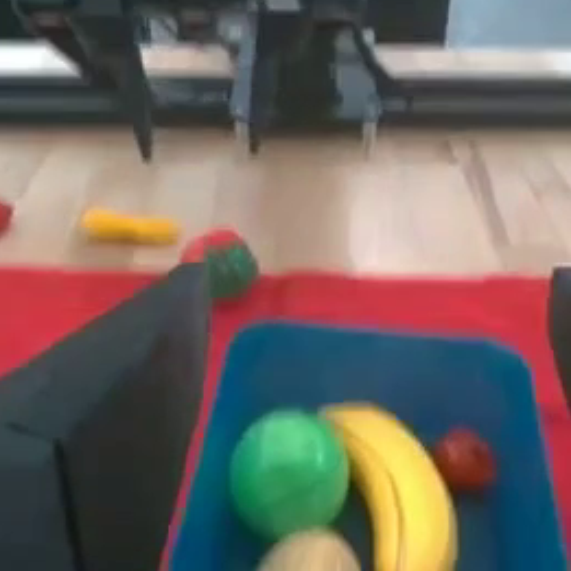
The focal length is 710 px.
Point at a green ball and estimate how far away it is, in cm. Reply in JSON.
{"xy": [289, 469], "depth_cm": 27.1}
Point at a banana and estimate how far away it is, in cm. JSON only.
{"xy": [399, 491], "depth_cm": 27.9}
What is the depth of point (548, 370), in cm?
37.6
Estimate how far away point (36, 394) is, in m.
0.067
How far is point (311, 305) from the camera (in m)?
0.417
